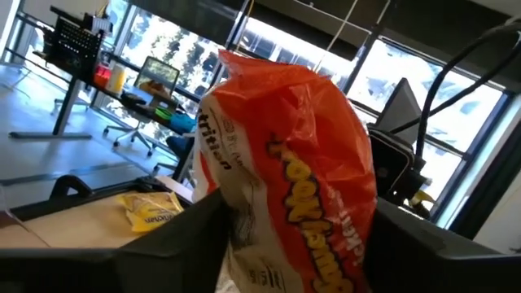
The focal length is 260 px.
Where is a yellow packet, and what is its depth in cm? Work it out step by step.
Pixel: (152, 207)
Edges: (127, 216), (175, 196)
Apparent size = √((175 − 127)² + (216 − 196)²) = 52 px
Real size ≈ 13.2 cm
Distance from the camera = focal length × real size / apparent size = 260 × 13.2 / 52 = 66.0 cm
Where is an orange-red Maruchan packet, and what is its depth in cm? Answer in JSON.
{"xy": [282, 154], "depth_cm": 7.0}
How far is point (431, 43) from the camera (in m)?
2.989
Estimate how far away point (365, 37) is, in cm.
324.9
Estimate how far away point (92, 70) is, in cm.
214.4
